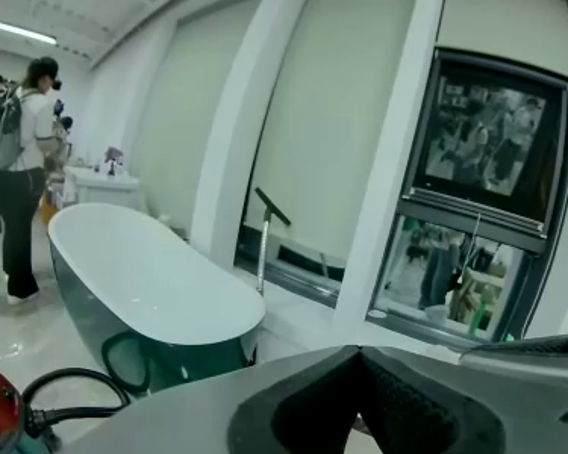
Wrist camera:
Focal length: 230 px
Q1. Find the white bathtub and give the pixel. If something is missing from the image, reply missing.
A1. <149, 288>

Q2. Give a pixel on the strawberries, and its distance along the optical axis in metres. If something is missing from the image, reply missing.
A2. missing

